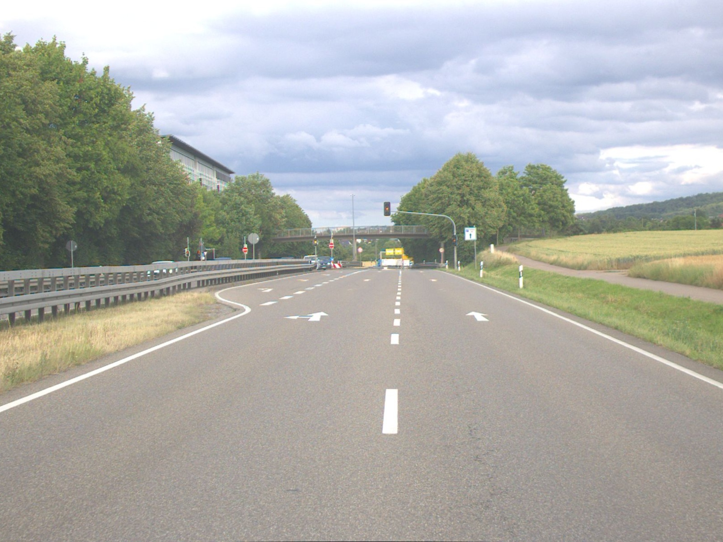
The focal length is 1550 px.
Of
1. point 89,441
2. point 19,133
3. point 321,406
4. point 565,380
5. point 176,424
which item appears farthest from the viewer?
point 19,133

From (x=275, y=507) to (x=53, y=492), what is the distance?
1.50m

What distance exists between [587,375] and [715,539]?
1042cm

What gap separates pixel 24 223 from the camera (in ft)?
257

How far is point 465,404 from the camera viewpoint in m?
15.0

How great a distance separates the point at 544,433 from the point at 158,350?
424 inches

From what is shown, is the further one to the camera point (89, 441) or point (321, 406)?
point (321, 406)

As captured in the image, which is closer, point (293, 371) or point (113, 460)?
point (113, 460)

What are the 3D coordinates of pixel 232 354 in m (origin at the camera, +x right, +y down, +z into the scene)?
(-1.82, 1.17, 21.79)

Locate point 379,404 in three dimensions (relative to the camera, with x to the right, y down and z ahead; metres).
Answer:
(0.17, 1.28, 15.03)

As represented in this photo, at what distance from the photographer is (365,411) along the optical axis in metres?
14.3

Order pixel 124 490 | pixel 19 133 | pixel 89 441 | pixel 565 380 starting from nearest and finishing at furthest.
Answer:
pixel 124 490 < pixel 89 441 < pixel 565 380 < pixel 19 133

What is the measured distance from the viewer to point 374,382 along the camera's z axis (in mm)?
17422

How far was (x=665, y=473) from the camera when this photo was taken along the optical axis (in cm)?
1056

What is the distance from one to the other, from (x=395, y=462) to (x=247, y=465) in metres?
1.05

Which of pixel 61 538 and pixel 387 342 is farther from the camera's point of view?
pixel 387 342

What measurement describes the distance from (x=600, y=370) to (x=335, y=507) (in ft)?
34.5

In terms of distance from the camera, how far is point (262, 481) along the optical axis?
10.0 meters

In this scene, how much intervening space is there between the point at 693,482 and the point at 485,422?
3.60 metres

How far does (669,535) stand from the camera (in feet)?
26.8

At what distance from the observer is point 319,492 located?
9.59 metres

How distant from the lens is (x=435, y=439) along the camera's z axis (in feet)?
40.4

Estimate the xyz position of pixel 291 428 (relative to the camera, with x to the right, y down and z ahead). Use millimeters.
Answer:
(-587, 1310, 12946)
